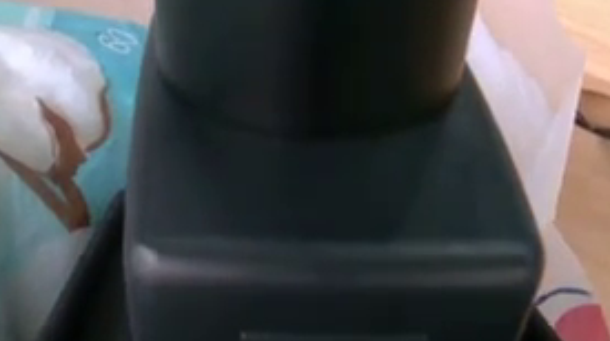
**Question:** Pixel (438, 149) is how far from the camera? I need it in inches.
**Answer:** The depth is 2.8 inches.

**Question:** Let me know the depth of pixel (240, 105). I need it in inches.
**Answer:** I'd estimate 2.7 inches.

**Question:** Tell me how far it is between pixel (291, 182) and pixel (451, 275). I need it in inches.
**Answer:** Somewhere around 0.6 inches.

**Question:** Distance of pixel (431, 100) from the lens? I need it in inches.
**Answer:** The depth is 2.9 inches.

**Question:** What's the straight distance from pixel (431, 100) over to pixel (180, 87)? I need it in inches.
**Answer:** About 1.0 inches apart.

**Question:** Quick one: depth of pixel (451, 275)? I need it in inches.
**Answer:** Its depth is about 2.4 inches.

